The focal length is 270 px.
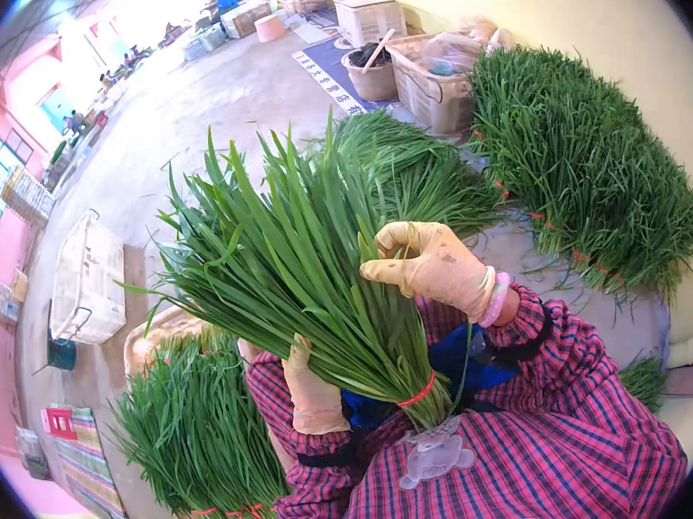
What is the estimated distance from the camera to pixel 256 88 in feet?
5.302

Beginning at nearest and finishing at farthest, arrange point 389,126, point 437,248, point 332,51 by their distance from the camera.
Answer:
point 437,248
point 389,126
point 332,51

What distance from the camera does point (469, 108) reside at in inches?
35.49

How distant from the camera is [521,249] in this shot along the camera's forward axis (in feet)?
2.543

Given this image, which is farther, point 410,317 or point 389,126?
point 389,126

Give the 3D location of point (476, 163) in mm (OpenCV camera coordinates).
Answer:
(527, -385, 940)

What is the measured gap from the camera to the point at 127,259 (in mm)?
1230

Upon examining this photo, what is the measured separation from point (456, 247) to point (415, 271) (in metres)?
0.047

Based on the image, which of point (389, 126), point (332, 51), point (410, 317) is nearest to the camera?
point (410, 317)

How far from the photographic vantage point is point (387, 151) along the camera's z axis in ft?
2.840

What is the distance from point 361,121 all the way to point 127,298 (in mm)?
1670

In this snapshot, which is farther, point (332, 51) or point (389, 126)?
point (332, 51)

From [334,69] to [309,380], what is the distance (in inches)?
70.59

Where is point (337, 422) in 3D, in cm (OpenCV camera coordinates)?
(-1.2, 21.5, 30.4)

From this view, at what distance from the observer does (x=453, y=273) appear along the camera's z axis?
0.224m

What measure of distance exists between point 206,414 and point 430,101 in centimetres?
128.2

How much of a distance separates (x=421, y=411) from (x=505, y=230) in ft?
2.503

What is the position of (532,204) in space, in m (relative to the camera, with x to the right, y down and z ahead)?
(0.628, -0.182, 0.725)

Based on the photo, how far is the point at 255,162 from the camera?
1.249 m

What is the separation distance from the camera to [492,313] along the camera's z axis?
21.7 centimetres

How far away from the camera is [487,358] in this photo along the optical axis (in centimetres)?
27.4

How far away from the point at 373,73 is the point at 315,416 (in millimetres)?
1469
